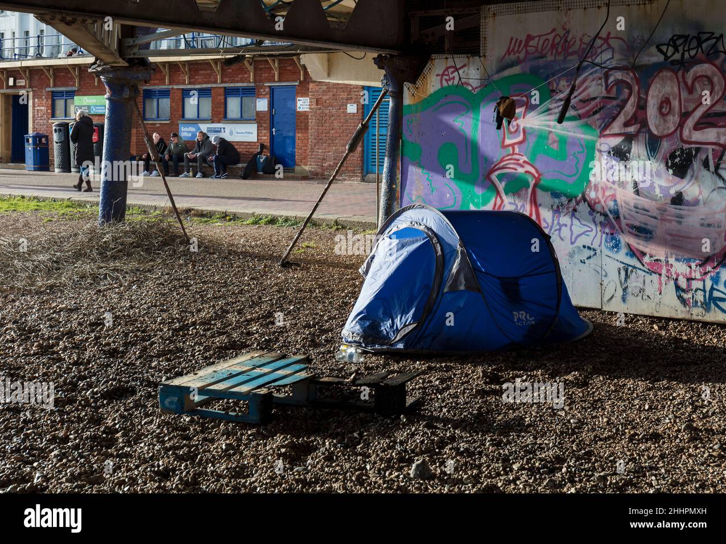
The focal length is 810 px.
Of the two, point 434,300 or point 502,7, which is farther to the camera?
point 502,7

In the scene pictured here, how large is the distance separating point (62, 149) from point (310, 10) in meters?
22.8

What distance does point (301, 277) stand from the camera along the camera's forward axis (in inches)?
387

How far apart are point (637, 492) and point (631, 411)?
1.39 meters

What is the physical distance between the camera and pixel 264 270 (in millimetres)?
10144

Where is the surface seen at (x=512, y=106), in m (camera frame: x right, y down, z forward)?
(1.57, -1.74, 8.46)

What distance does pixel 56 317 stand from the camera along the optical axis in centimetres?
776

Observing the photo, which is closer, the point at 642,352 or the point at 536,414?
the point at 536,414

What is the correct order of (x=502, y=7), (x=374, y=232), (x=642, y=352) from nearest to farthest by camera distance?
(x=642, y=352) < (x=502, y=7) < (x=374, y=232)

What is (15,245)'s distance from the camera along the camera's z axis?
11.0 meters

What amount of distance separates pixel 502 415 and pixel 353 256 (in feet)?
21.7

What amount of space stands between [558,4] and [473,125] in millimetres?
1554

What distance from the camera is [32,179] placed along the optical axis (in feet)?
78.5

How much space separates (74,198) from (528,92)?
11.9 meters

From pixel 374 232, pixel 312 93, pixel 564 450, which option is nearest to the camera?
pixel 564 450

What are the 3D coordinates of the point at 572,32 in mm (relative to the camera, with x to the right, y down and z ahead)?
(2176, -2498, 8385)

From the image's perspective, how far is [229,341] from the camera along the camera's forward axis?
6.91 meters

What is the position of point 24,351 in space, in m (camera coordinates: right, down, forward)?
(-2.75, 0.64, 6.57)

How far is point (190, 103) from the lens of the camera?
28.5 meters

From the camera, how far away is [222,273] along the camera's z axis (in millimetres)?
9927

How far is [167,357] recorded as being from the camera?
21.0 feet

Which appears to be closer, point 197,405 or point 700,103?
point 197,405

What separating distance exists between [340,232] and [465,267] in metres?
7.00
